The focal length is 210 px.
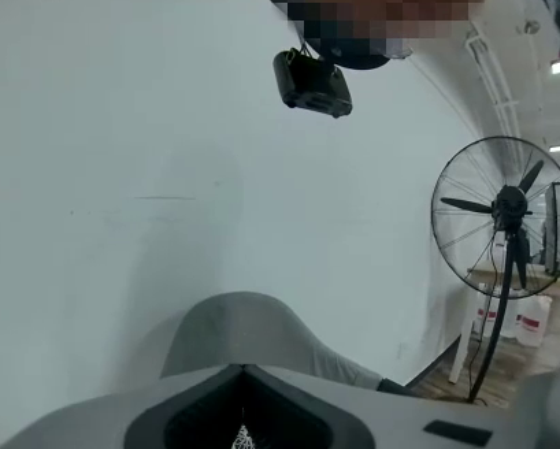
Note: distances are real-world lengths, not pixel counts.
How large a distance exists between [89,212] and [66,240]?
0.071 meters

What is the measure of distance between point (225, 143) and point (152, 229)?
0.261 metres

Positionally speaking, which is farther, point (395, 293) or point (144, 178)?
point (395, 293)

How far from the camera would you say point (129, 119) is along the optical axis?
0.366 meters

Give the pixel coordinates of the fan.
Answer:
(507, 211)

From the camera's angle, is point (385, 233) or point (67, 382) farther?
point (385, 233)

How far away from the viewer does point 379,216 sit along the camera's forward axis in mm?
756

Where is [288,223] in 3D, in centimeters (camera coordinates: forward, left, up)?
(53.2, -2.1, 0.2)

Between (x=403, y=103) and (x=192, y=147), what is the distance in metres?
1.222

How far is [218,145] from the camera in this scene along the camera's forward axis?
465 mm

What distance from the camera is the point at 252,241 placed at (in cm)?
47.2

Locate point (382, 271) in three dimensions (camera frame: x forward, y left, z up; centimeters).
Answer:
(73.1, -38.1, -16.0)

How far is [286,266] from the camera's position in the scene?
51.2cm

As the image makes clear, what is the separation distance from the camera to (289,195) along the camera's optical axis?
548mm

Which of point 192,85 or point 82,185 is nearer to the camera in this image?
point 82,185

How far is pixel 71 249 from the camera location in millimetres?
268

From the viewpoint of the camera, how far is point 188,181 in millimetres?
415

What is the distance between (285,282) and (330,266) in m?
0.161
